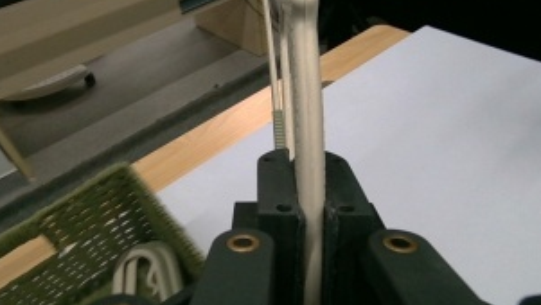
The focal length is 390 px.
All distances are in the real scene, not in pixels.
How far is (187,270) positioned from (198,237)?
8.6 cm

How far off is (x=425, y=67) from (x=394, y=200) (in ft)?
0.969

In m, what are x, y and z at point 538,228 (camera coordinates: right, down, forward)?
(0.277, 0.079, 0.408)

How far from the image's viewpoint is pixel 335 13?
63.81 inches

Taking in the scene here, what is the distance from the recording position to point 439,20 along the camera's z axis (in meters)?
1.283

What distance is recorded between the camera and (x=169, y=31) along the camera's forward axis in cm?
224.2

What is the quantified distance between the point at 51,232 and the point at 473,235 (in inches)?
16.08

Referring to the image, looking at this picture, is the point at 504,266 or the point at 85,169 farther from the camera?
the point at 85,169

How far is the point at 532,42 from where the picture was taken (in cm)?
106.0

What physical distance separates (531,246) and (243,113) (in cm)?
41.0

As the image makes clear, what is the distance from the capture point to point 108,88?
6.069 ft

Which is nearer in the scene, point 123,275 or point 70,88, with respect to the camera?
point 123,275

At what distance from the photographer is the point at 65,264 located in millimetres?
359

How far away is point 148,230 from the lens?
1.354ft

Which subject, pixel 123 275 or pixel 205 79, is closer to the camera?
pixel 123 275

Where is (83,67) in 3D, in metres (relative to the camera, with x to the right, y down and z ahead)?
(-0.897, -0.410, 1.845)

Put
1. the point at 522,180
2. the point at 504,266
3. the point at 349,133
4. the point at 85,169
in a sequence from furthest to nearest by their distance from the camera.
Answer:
the point at 85,169
the point at 349,133
the point at 522,180
the point at 504,266

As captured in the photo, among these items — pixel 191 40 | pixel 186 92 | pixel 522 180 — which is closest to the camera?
pixel 522 180

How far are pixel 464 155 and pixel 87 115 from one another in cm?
161.1

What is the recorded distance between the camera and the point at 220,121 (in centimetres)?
61.3

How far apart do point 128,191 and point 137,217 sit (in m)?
0.039

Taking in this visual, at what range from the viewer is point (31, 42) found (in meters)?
1.254

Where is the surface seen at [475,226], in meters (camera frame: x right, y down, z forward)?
(0.216, 0.079, 0.415)
